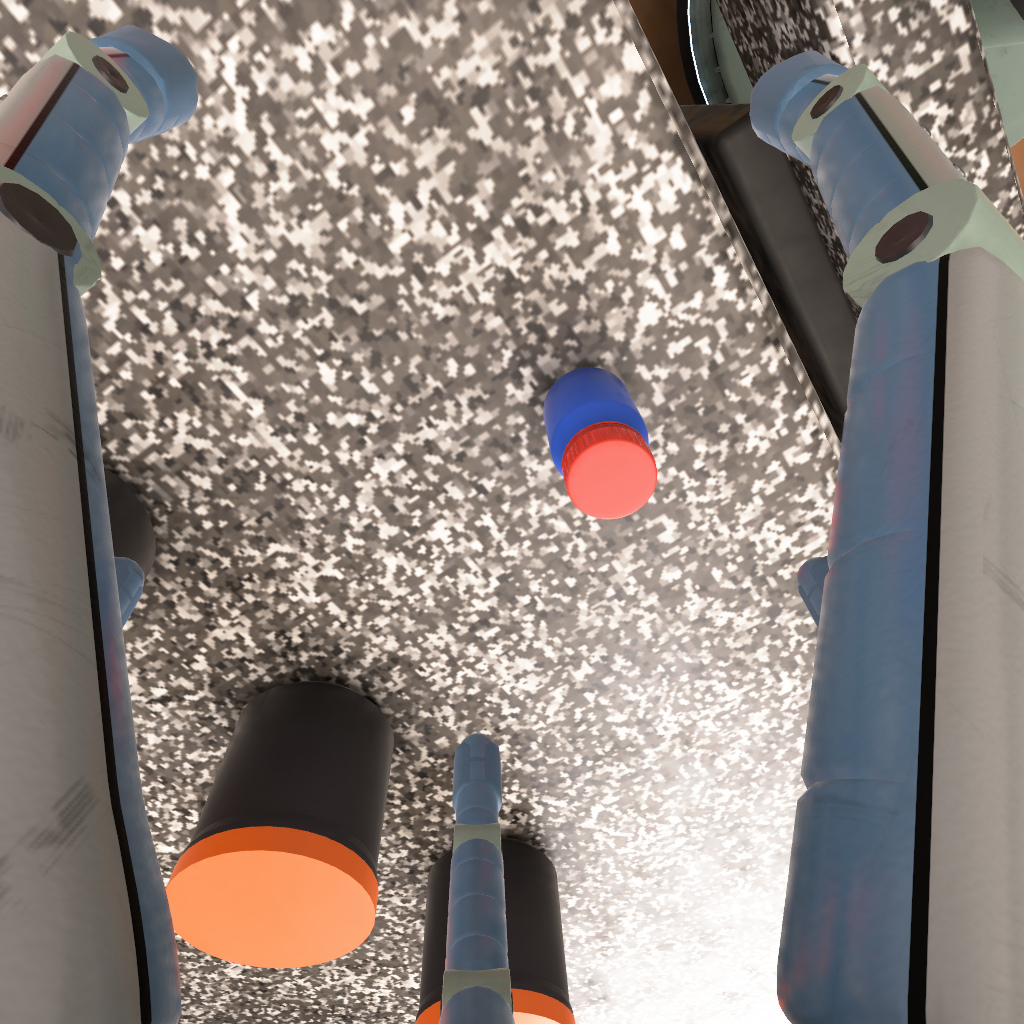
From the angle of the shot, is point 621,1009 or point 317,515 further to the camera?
point 621,1009

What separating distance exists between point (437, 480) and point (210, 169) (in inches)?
6.45

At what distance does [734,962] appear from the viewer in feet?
1.96

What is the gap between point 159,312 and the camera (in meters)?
0.30

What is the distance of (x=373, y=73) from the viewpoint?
10.20 inches

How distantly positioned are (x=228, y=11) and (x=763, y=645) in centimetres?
40.0

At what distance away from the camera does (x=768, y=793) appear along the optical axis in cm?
48.3

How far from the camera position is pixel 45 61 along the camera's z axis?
8.7 cm

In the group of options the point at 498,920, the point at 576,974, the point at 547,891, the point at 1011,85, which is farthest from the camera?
the point at 1011,85

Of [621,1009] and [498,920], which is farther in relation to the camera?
[621,1009]

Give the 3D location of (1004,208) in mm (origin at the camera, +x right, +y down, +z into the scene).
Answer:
(251, -155, 349)

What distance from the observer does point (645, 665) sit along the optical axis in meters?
0.42

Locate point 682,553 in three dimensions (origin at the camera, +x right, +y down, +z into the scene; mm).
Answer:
(94, 23, 376)

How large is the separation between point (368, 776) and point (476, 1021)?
0.27 m

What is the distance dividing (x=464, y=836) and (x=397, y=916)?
0.43 m

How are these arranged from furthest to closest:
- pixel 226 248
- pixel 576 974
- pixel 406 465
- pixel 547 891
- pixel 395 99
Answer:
pixel 576 974, pixel 547 891, pixel 406 465, pixel 226 248, pixel 395 99

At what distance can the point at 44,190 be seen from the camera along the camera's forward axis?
6.8cm

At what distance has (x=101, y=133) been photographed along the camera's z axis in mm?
85

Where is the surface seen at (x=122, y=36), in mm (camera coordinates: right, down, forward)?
(-62, -76, 110)

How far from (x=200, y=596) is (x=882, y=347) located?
0.38 metres

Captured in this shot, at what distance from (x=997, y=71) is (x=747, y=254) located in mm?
659

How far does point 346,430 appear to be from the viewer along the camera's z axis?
0.33 m

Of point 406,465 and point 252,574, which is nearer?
point 406,465
